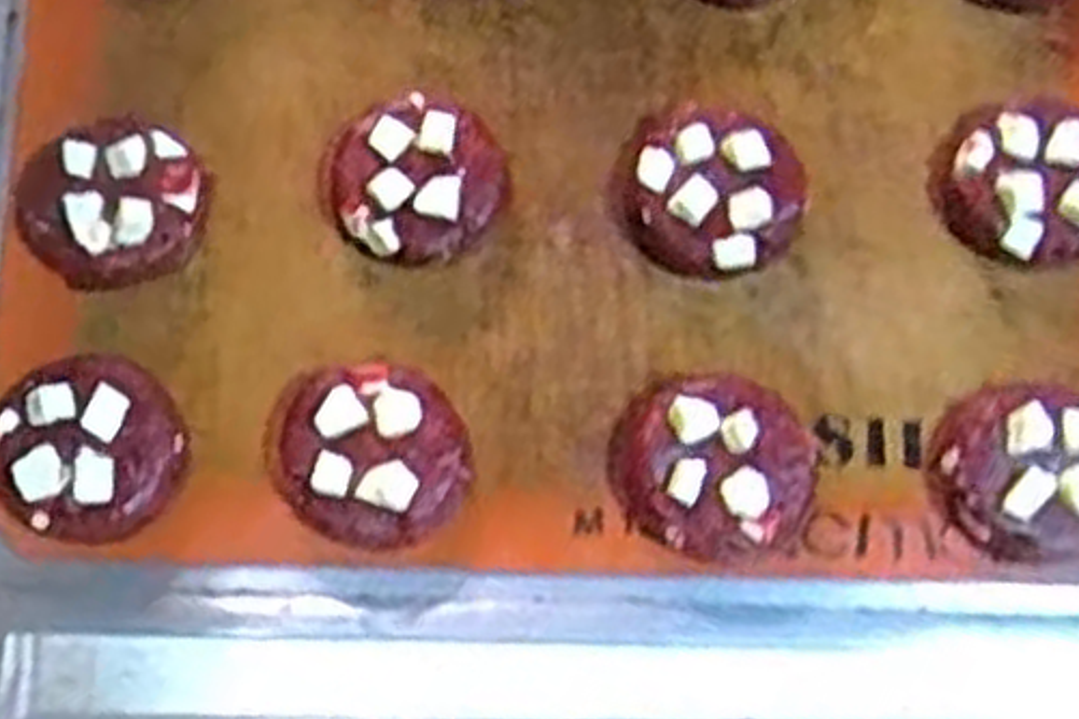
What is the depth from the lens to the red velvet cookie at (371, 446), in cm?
49.8
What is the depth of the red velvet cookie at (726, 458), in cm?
49.3
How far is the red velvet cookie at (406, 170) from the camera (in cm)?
52.5
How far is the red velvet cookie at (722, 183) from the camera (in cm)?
51.8
